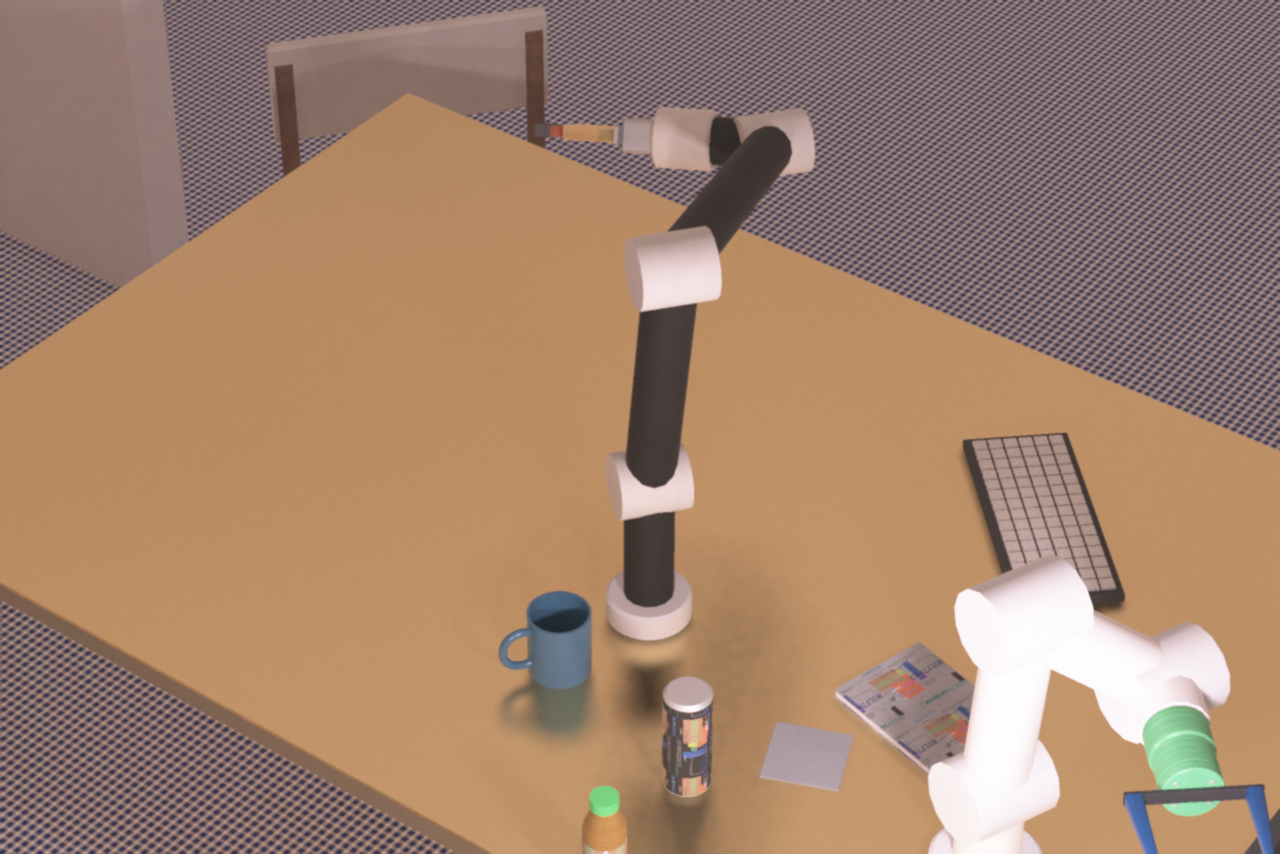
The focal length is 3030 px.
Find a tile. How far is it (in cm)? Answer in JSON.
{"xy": [807, 756], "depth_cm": 329.1}
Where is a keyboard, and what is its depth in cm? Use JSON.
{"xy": [1041, 508], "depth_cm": 360.1}
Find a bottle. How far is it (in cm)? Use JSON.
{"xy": [604, 824], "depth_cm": 305.6}
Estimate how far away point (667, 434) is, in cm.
324.5
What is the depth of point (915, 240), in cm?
555.1
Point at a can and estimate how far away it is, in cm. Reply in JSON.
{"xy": [687, 736], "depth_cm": 318.4}
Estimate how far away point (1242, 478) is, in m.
3.67
